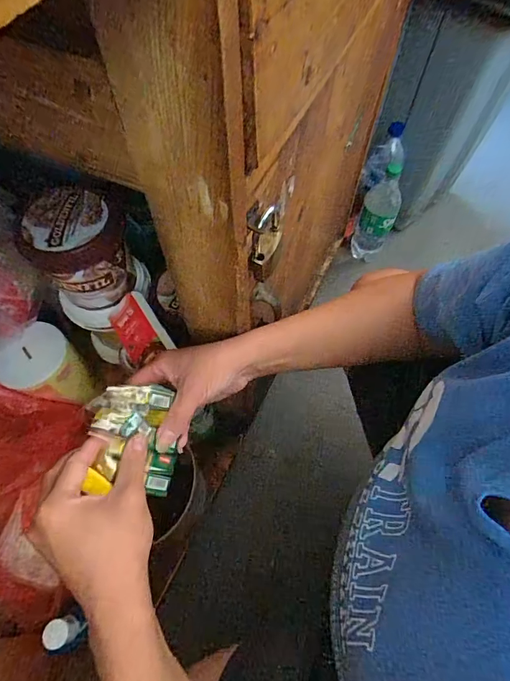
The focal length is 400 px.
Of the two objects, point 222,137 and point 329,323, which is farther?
point 329,323

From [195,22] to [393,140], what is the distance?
83.3 centimetres

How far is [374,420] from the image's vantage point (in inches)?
22.72

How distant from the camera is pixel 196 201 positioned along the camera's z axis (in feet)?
0.96

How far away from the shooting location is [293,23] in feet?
0.77

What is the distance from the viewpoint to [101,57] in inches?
8.84

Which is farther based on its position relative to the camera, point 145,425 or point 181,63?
point 145,425

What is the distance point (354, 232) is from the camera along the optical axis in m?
1.04

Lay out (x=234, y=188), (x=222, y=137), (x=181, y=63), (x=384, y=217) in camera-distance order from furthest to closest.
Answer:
(x=384, y=217) → (x=234, y=188) → (x=222, y=137) → (x=181, y=63)

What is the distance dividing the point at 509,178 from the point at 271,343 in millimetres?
1666

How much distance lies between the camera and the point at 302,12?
23.8cm

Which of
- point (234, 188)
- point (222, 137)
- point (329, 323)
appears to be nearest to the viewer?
point (222, 137)

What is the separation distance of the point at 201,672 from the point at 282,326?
0.35 m

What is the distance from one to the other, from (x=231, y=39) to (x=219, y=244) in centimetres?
14.7

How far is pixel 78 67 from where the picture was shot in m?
0.24

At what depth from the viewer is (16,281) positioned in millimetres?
583

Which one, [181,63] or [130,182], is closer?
[181,63]

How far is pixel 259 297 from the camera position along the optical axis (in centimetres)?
46.4

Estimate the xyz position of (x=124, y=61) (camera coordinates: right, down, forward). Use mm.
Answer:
(-72, -154, 220)

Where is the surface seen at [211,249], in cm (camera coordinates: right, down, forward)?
(-3.6, -7.5, 33.3)

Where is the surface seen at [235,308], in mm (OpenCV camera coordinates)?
(-20, -32, 404)

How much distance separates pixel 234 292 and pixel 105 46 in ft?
0.68

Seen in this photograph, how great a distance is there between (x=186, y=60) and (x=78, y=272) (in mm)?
349
